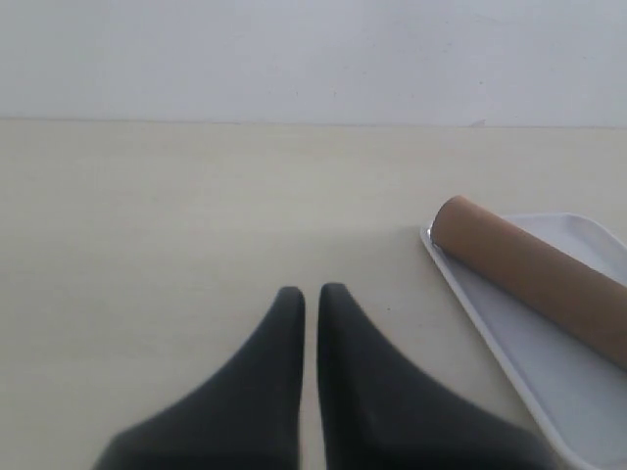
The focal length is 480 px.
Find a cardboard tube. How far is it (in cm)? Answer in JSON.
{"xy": [575, 296], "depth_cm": 35.2}
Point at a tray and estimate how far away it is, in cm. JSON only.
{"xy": [573, 391], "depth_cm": 32.8}
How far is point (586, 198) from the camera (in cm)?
56.0
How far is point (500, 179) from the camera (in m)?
0.59
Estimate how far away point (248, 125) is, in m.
0.67
